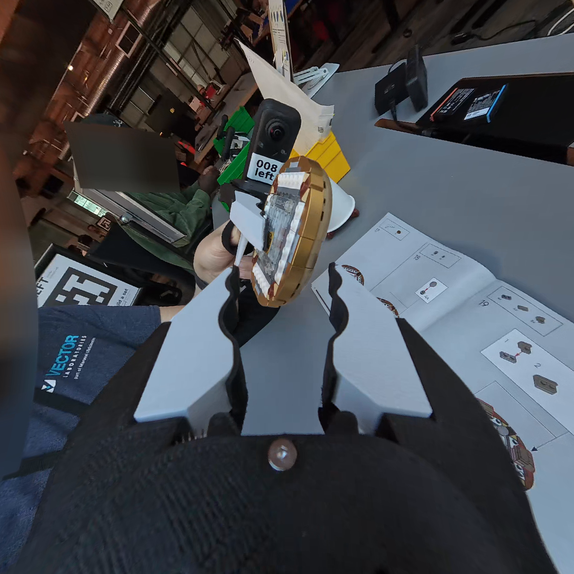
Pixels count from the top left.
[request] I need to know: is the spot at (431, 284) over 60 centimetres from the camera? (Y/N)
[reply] N
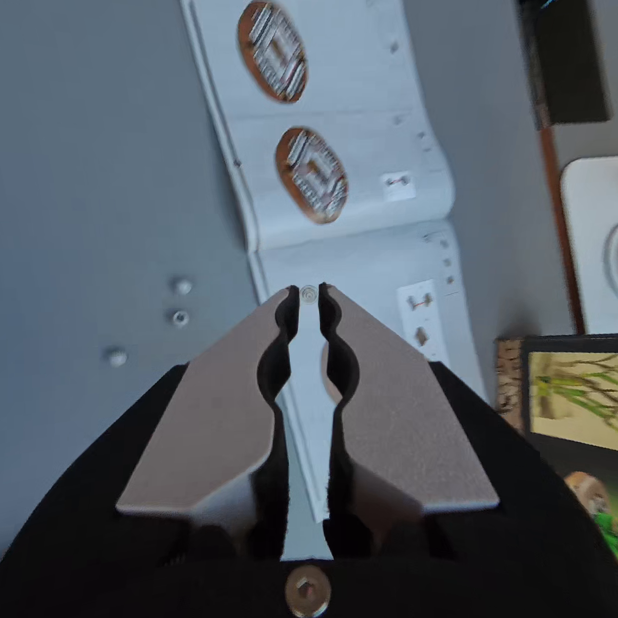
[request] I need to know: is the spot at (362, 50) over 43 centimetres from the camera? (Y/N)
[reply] N
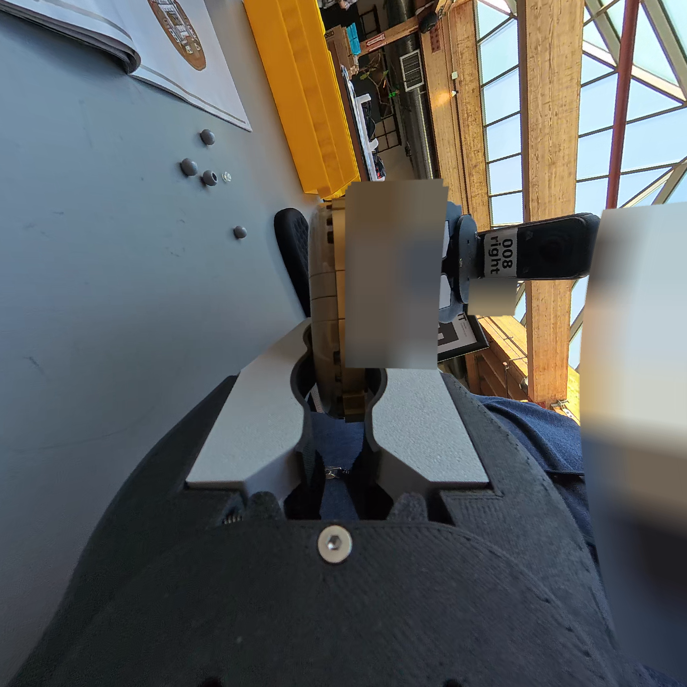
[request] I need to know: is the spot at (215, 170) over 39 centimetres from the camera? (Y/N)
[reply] N
